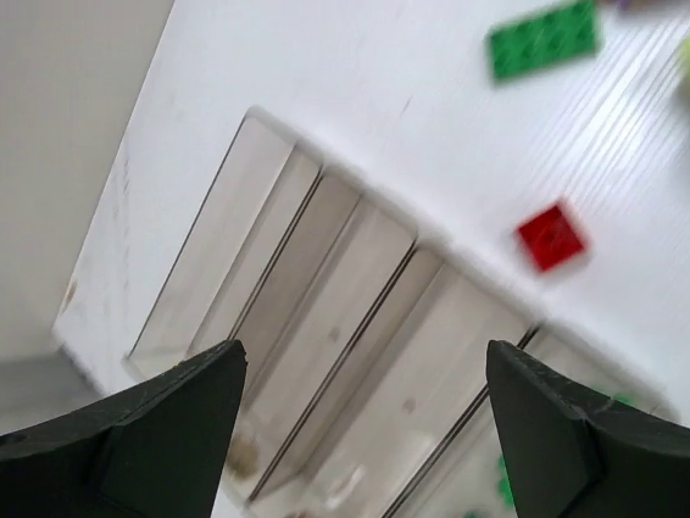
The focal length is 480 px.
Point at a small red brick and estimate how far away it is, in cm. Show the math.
Position in the image: (550, 235)
Opposite edges: (535, 214), (565, 262)
Size in pixels = √((565 − 535)² + (262 − 214)²) = 57 px
Actual size ≈ 3.2 cm
Depth = focal length × actual size ÷ size in pixels = 480 × 3.2 ÷ 57 = 26.9 cm
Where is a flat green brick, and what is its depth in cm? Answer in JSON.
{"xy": [543, 39], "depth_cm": 28.5}
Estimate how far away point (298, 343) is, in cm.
38.3
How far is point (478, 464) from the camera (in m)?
0.32
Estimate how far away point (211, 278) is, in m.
0.42
